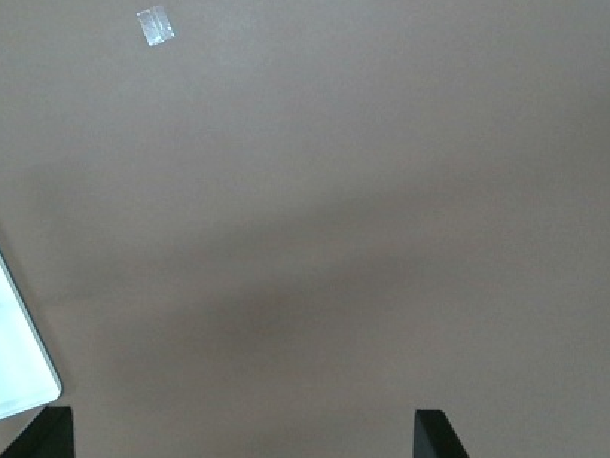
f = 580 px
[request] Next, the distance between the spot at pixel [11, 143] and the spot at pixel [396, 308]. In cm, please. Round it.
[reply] The distance is about 40 centimeters.
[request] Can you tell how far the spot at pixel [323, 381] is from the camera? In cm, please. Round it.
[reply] The depth is 58 centimeters.
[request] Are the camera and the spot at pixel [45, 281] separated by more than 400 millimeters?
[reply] yep
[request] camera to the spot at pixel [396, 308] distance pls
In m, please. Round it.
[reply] It's 0.57 meters away.
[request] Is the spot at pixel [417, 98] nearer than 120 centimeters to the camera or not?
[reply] yep
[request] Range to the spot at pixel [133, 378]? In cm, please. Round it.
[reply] I'd estimate 57 centimeters.
